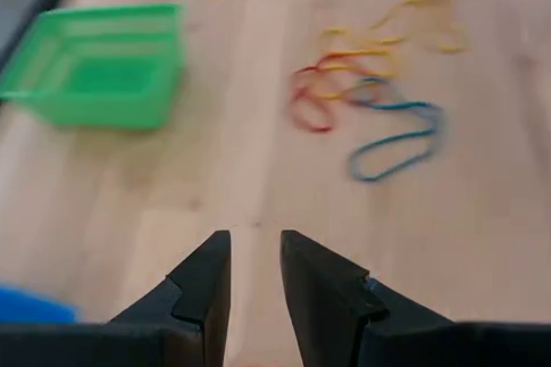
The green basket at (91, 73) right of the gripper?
no
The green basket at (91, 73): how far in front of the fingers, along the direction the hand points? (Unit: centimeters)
31.1 centimeters
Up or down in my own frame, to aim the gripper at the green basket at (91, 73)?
up
